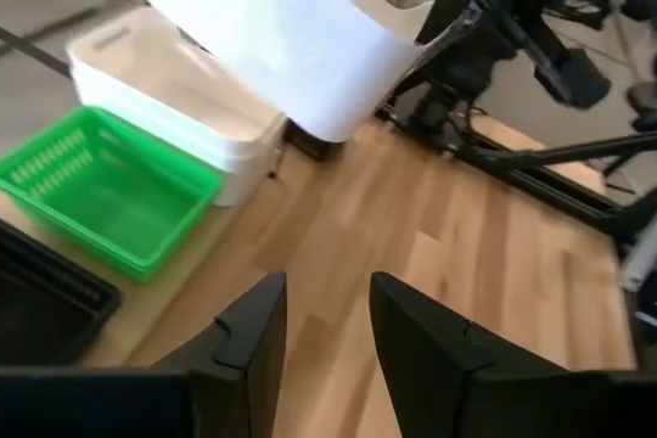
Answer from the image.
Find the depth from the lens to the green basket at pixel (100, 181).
0.413 metres.
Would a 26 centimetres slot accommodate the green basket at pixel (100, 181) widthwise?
Yes.
